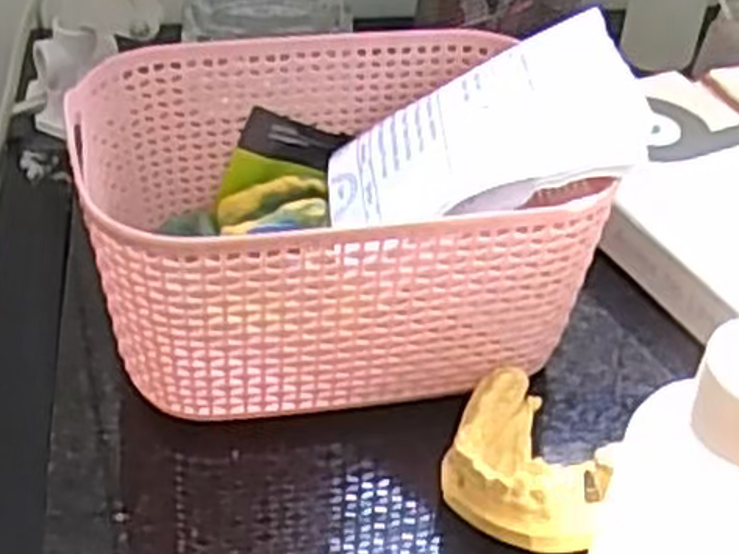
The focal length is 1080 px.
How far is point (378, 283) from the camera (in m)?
0.34
